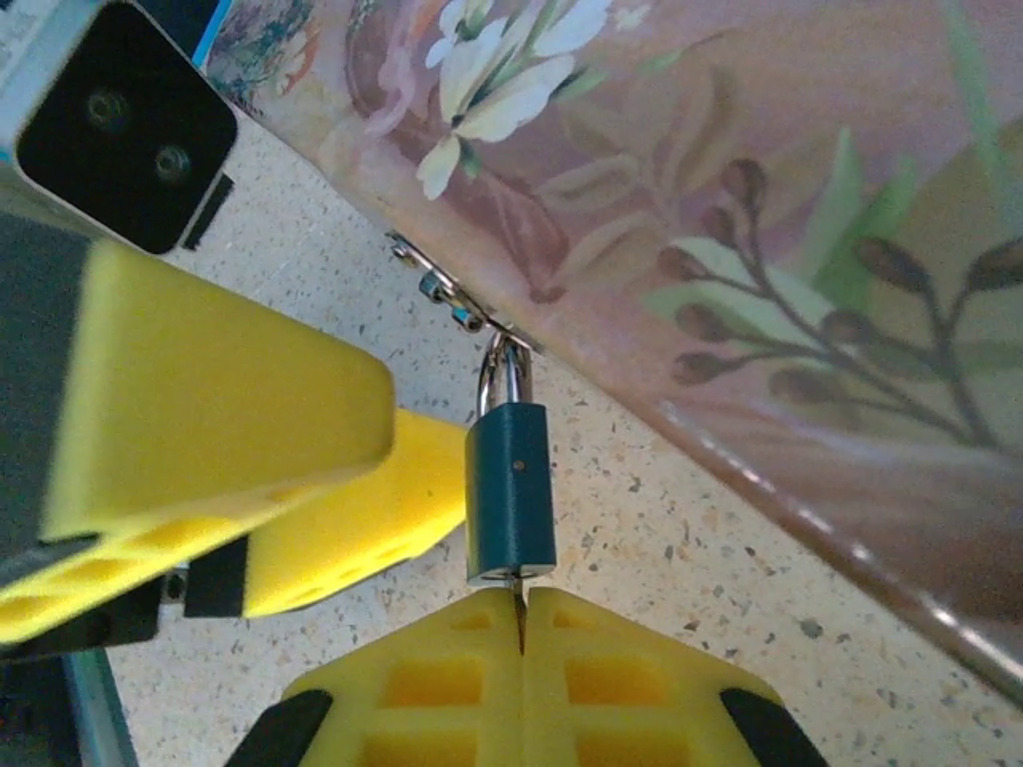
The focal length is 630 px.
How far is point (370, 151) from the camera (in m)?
0.097
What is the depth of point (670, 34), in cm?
6.4
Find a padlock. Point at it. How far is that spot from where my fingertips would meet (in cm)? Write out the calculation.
Where the fingertips would meet: pixel (523, 622), depth ≈ 9.3 cm
Padlock: pixel (509, 504), depth ≈ 8.9 cm
Forward = object depth - fingertip depth = 8.9 - 9.3 = -0.4 cm
Right of the fingertips ≈ -0.2 cm
Down from the fingertips ≈ -1.8 cm
Total distance = √(forward² + right² + down²) = √((-0.4)² + (-0.2)² + (-1.8)²) = 1.9 cm
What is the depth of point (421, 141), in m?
0.088
